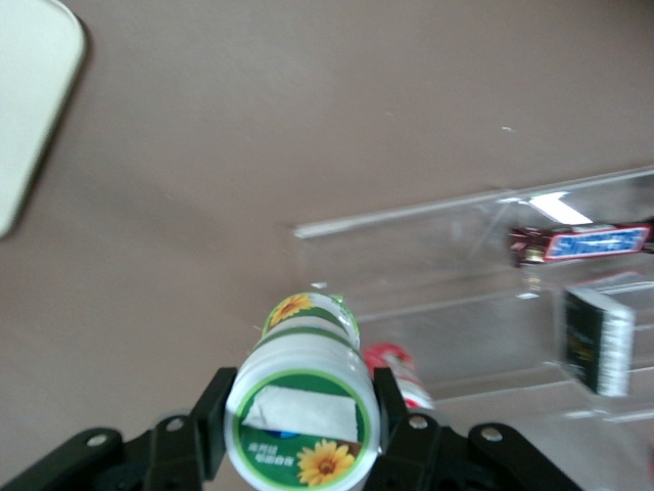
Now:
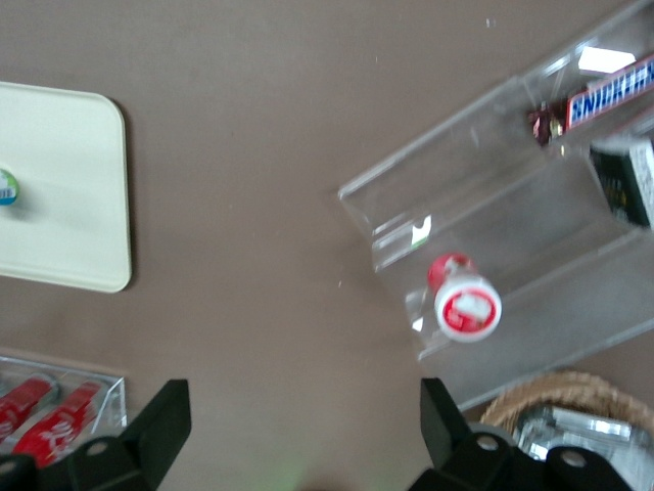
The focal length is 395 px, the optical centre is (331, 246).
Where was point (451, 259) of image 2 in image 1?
[389, 351]
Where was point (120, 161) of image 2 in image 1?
[58, 90]
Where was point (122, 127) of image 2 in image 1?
[78, 53]
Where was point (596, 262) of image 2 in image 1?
[520, 400]
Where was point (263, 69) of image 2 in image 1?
[270, 68]
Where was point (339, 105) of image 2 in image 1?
[334, 142]
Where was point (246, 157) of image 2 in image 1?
[211, 150]
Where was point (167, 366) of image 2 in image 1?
[4, 350]
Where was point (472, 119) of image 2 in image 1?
[459, 213]
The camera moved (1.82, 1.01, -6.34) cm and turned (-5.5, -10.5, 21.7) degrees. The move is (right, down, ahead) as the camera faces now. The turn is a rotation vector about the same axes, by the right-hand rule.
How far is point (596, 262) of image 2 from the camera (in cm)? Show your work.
In image 1: (520, 400)
Lens distortion: small
Without the rotation = (520, 400) rotated by (5.5, 10.5, -21.7) degrees = (654, 273)
Parallax in x = 654 − 596 = 58 px
Pixels from centre = 654 − 331 = 323 px
Depth = (focal length × move right − pixels from centre × move ahead) ÷ parallax = (395 × 1.82 − 323 × (-6.34)) ÷ 58 = (718.9 − (-2047.82)) ÷ 58 = 2766.72 ÷ 58 = 47.7 cm
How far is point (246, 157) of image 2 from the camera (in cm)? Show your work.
In image 1: (211, 150)
Lens distortion: small
Without the rotation = (211, 150) rotated by (5.5, 10.5, -21.7) degrees = (250, 152)
Parallax in y = 152 − 157 = -5 px, too small to triangulate
Estimated depth ≈ 48.9 cm
